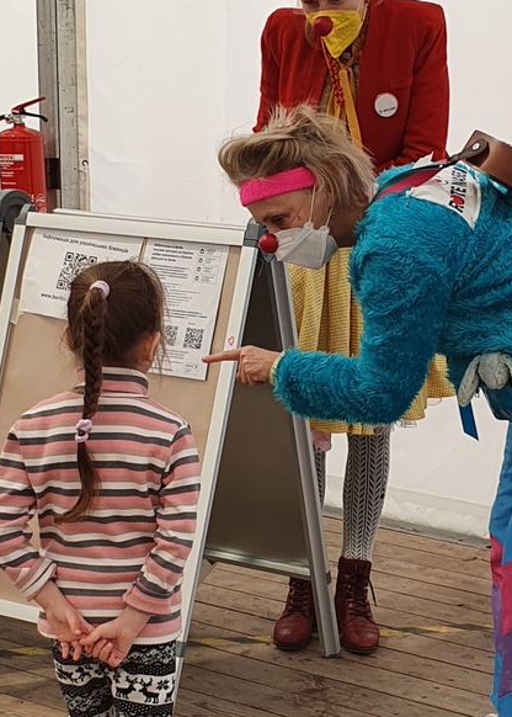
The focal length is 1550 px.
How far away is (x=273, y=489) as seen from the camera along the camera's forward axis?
11.5ft

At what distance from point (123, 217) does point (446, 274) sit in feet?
3.50

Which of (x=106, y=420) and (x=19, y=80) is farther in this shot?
(x=19, y=80)

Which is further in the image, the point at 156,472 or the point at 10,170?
the point at 10,170

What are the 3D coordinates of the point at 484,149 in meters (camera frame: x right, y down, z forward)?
(0.38, -0.35, 2.61)

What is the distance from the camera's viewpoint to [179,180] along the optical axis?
4887mm

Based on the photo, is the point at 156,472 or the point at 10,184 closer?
the point at 156,472

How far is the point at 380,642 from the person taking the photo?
3.80 metres

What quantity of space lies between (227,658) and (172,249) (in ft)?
3.36

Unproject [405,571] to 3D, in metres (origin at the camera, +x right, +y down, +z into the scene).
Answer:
(0.42, 0.59, 4.33)

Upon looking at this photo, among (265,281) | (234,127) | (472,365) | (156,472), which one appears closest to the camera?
(156,472)

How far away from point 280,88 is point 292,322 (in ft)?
1.96

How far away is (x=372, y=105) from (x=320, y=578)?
1.08 meters

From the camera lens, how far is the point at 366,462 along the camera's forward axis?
3.66m

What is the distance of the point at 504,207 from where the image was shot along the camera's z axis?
2634mm

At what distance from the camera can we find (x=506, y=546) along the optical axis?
281 centimetres

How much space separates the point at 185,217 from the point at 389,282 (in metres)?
2.49

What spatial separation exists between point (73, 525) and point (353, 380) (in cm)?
57

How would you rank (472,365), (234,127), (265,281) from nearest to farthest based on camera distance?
(472,365) → (265,281) → (234,127)

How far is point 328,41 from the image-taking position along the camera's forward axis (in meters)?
3.42

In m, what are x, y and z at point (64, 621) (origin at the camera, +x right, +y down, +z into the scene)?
(-0.27, 0.38, 2.23)

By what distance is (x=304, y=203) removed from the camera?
8.92 ft

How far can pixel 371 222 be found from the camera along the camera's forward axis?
2561 millimetres
